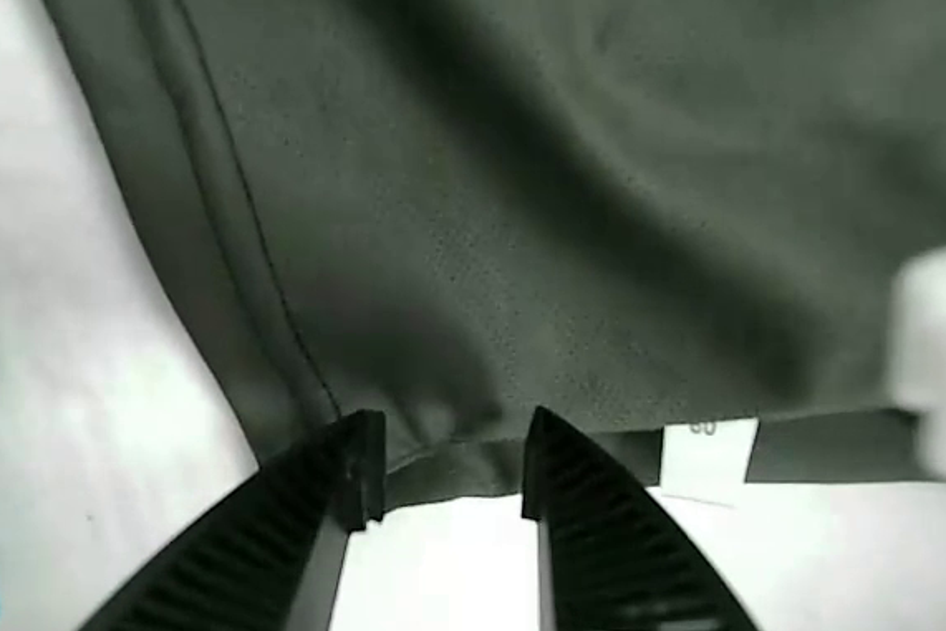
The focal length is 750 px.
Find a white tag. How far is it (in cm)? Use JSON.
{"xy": [704, 451], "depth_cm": 15.7}
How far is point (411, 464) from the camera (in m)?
0.156
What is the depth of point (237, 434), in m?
0.156
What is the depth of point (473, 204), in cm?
13.5
